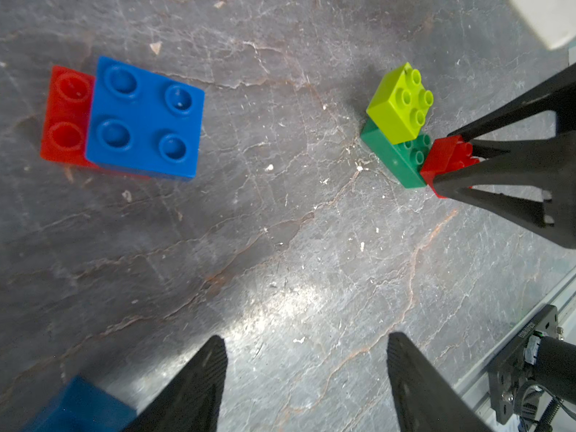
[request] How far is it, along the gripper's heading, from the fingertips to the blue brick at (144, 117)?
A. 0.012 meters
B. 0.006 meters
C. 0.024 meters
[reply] C.
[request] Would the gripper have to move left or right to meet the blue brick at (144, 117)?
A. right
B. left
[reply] B.
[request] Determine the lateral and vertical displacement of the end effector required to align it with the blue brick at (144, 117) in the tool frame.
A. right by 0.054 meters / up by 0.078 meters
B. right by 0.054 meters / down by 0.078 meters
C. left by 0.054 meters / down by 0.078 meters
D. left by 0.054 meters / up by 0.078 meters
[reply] D.
